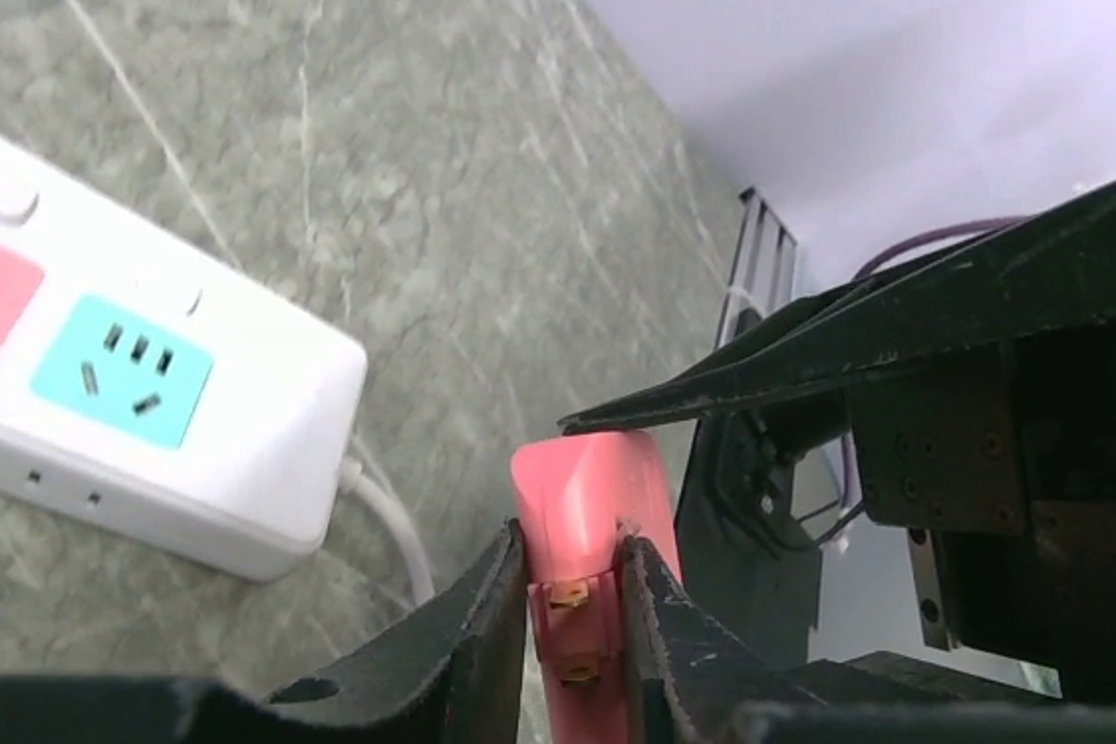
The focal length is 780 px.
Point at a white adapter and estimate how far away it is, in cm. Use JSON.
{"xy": [163, 403], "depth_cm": 19.6}
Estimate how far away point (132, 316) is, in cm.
19.9
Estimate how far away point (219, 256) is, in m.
0.262
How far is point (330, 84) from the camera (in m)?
0.339
